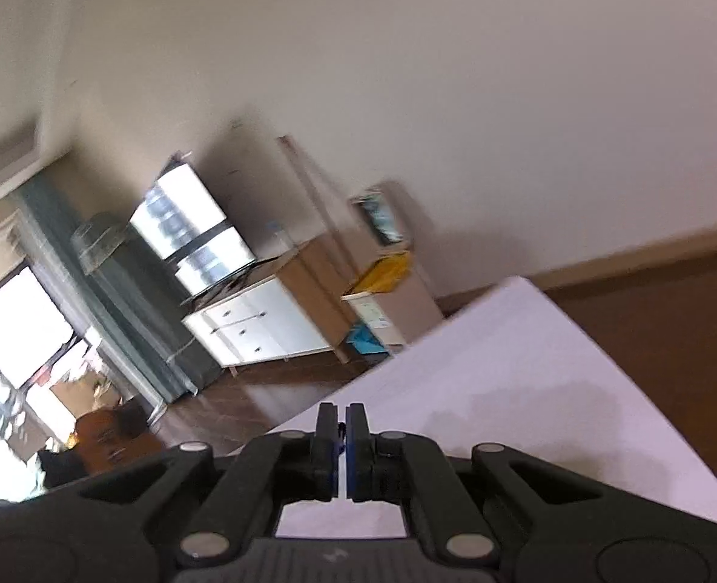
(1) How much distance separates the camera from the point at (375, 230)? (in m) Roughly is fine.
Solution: 1.97 m
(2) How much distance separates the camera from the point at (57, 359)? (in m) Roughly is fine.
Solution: 4.32 m
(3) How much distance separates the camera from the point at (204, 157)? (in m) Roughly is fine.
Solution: 2.35 m
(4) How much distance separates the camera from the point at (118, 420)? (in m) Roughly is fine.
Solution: 0.33 m
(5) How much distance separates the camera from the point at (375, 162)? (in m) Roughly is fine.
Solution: 1.78 m
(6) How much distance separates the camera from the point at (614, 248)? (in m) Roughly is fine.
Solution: 1.42 m
